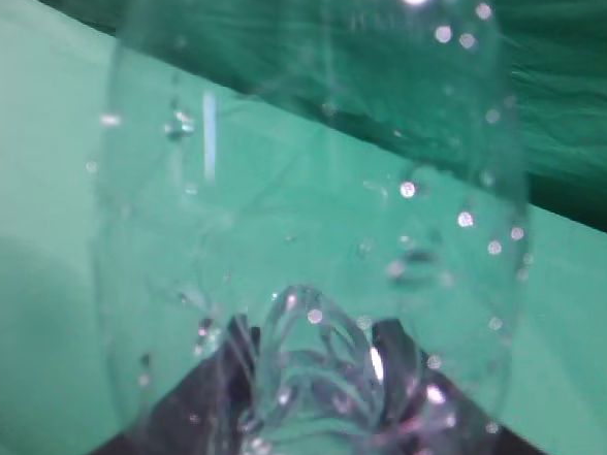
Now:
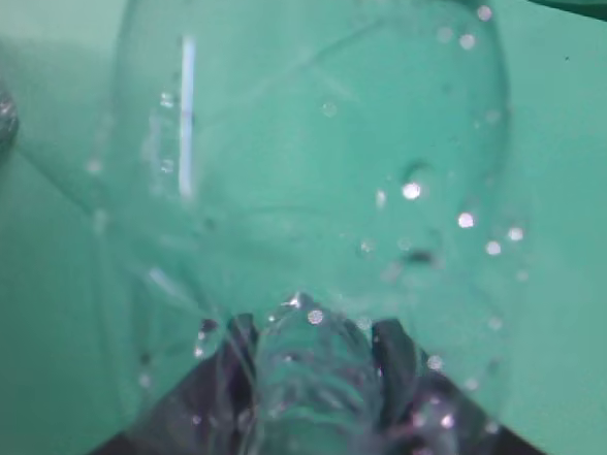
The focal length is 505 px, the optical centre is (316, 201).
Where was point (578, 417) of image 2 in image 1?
out of view
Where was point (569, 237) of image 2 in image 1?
hidden
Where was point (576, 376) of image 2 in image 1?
out of view
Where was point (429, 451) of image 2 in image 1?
on the gripper
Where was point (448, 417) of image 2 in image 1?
on the gripper
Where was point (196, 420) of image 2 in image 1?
on the gripper
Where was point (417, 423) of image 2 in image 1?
on the gripper
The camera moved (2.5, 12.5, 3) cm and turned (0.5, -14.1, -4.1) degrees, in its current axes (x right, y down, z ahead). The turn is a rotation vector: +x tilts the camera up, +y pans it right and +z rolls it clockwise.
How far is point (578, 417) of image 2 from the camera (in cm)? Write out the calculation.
Match in image 1: out of view, so can't triangulate
Depth: about 17.2 cm
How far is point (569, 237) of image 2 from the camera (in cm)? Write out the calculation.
Match in image 1: hidden, so can't triangulate
Depth: about 23.1 cm
